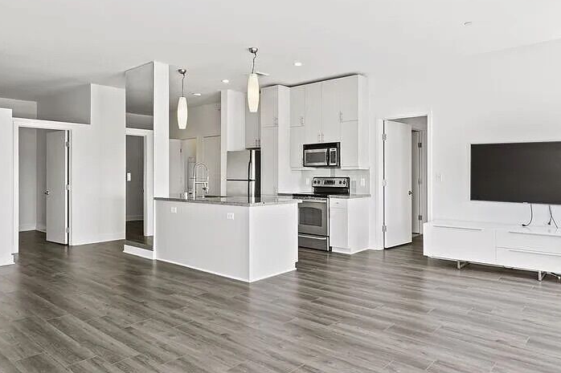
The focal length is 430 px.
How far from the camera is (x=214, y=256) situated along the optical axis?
5319 mm

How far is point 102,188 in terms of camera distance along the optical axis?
8173 mm

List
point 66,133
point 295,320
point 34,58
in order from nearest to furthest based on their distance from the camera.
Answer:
1. point 295,320
2. point 34,58
3. point 66,133

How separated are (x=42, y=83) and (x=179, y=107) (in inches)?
135

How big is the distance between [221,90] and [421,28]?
14.6 feet

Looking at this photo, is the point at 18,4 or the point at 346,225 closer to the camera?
the point at 18,4

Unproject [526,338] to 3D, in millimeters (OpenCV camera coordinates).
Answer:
(1821, 1122, 3052)

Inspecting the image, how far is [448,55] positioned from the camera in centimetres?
566

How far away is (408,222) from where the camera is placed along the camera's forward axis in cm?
742

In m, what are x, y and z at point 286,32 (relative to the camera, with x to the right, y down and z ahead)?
(0.08, -1.74, 4.85)

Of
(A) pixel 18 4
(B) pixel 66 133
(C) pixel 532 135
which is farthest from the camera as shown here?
(B) pixel 66 133

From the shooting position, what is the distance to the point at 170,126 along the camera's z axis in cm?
1058

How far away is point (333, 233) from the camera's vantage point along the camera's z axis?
22.1 ft

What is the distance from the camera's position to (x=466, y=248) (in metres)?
5.19

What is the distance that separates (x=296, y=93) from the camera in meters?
7.59

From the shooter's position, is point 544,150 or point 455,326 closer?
point 455,326

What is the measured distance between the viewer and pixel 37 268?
5846mm

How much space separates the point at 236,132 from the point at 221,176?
91cm

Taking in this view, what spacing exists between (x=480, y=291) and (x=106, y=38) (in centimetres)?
507

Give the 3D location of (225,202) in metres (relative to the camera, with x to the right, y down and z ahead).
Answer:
(-0.65, 0.19, 5.20)

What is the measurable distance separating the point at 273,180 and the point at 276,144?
2.13 ft

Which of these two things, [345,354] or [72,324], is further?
[72,324]

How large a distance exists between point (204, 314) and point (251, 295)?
2.18 feet
